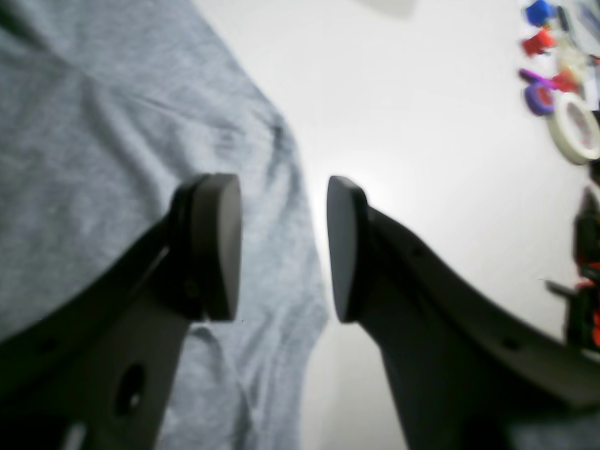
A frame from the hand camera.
Q: the depth at the white tape roll at (x=572, y=128)?
A: About 569 millimeters
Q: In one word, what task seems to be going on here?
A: Folding
Q: Work out how much farther the point at (x=320, y=214) lies from the camera than the point at (x=515, y=343) does.
A: About 249 millimeters
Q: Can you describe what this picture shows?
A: Two black gripper fingers are held over a rumpled grey-blue cloth on a white surface, with some small colourful items off to the right.
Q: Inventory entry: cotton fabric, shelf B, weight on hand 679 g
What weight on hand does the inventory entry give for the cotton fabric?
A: The entry gives a weight of 679 g.
Q: Guess how far the point at (x=278, y=402) is from the lens.
A: About 253 millimeters
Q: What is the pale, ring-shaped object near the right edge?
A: It looks like a roll of tape.
